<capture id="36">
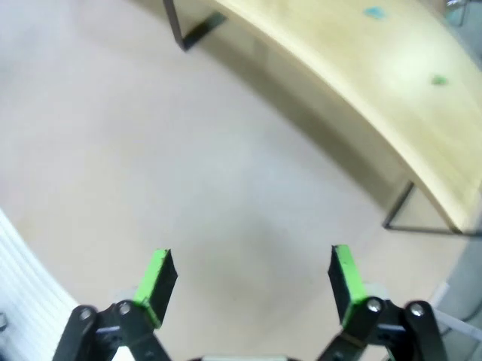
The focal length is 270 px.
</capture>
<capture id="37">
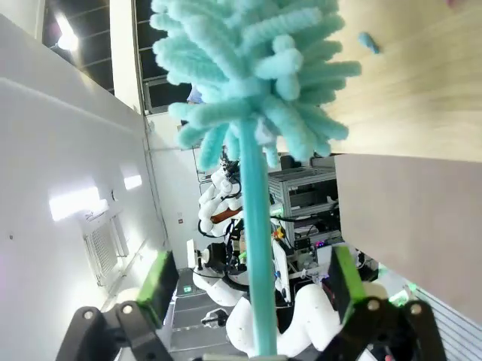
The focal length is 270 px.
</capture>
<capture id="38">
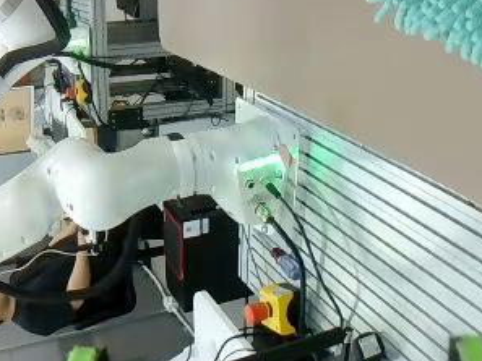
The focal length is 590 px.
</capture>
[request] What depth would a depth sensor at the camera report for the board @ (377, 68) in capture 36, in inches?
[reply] 8.2
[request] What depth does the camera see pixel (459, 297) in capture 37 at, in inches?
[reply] 16.9
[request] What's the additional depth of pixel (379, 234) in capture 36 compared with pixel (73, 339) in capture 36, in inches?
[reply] 11.4
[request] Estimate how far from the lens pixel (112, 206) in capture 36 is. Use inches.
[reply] 13.8
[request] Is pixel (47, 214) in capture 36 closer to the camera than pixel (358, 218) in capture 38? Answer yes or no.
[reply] Yes
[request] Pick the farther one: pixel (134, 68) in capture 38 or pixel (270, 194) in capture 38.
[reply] pixel (134, 68) in capture 38
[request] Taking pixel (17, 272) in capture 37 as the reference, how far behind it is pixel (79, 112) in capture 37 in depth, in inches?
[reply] 56.6
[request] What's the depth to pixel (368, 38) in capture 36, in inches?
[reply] 8.2
